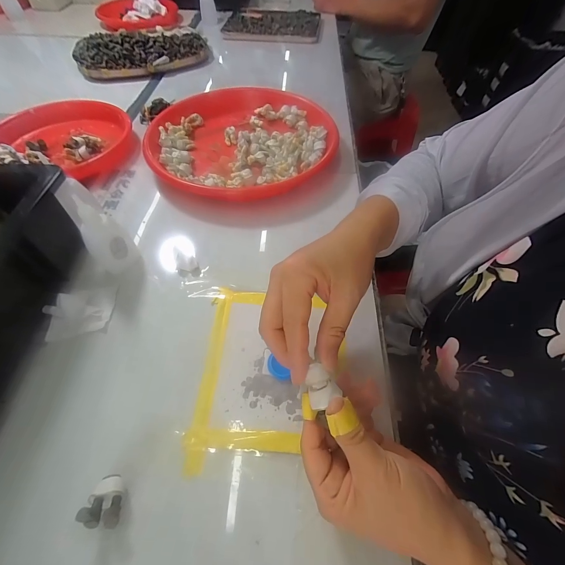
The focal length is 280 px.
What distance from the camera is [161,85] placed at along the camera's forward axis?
0.641 meters

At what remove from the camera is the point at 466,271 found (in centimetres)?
26.0

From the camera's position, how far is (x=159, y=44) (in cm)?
64.2

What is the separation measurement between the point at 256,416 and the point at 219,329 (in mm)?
91

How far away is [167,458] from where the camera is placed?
0.749ft

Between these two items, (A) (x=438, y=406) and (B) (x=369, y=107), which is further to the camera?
(B) (x=369, y=107)

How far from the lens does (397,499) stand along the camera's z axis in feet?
0.572

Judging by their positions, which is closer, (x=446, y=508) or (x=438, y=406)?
(x=446, y=508)

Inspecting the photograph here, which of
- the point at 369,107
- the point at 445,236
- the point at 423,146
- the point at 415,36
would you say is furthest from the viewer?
the point at 369,107

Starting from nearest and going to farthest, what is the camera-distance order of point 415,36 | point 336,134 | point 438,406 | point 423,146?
1. point 438,406
2. point 423,146
3. point 336,134
4. point 415,36

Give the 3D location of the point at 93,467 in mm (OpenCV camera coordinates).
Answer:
(-147, 144, 221)

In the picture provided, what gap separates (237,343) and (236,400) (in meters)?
0.054

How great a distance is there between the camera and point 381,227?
0.230 meters

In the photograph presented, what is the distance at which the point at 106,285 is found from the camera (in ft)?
1.046

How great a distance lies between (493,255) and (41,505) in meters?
0.396

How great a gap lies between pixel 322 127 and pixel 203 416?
44.0 centimetres

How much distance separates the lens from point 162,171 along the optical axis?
15.16 inches

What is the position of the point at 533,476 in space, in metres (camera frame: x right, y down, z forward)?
(0.156, 0.121, 0.177)

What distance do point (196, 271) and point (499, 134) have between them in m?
0.319

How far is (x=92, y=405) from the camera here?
0.828 ft

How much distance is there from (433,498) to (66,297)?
36.1 centimetres

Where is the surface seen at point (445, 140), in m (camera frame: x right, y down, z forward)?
(0.169, -0.147, 0.295)

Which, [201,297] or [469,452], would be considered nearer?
[469,452]
